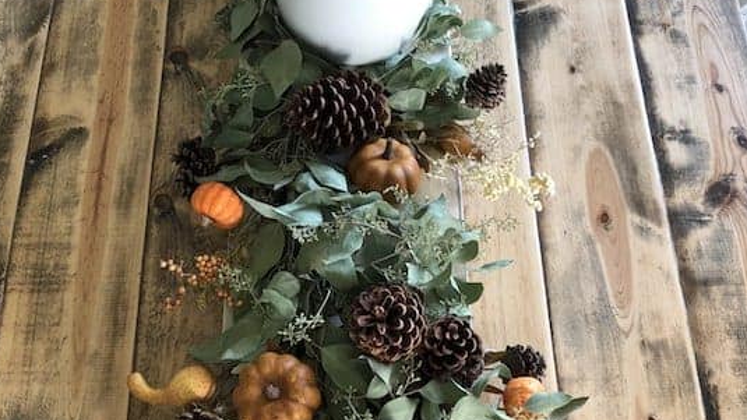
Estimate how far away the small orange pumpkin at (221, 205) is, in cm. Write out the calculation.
Opposite edges: (190, 205), (244, 205)
True span ≈ 4.7 cm
Span in the image = 244 − 190 = 54 px
Focal length ≈ 940 px
Depth = focal length × true span / span in the image = 940 × 4.7 / 54 = 81.8 cm
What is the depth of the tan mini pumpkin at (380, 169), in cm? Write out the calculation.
Opposite edges: (348, 168), (422, 169)
True span ≈ 6.4 cm
Span in the image = √((422 − 348)² + (169 − 168)²) = 74 px
Depth = focal length × true span / span in the image = 940 × 6.4 / 74 = 81.3 cm
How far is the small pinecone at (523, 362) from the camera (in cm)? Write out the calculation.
Opposite edges: (501, 362), (545, 362)
True span ≈ 3.7 cm
Span in the image = 545 − 501 = 44 px
Depth = focal length × true span / span in the image = 940 × 3.7 / 44 = 79.0 cm
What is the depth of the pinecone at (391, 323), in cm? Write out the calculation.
Opposite edges: (386, 283), (386, 364)
True span ≈ 6.0 cm
Span in the image = 364 − 283 = 81 px
Depth = focal length × true span / span in the image = 940 × 6.0 / 81 = 69.6 cm
